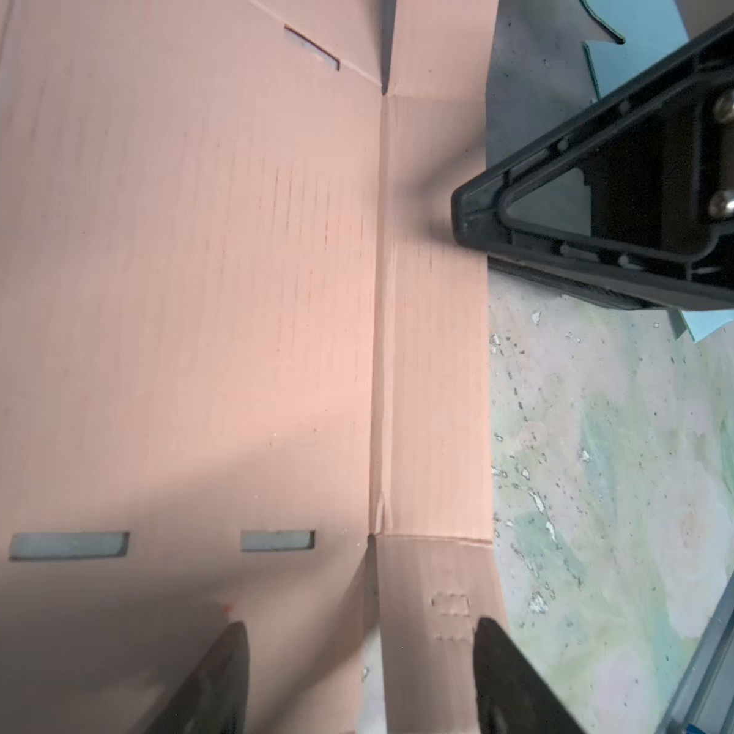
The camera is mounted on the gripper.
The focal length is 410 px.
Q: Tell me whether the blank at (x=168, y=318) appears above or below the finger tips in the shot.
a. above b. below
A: a
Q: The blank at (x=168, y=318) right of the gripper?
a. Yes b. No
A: b
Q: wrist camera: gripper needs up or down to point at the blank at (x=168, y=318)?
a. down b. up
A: b
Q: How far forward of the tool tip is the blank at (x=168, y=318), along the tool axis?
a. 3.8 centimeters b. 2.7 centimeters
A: a
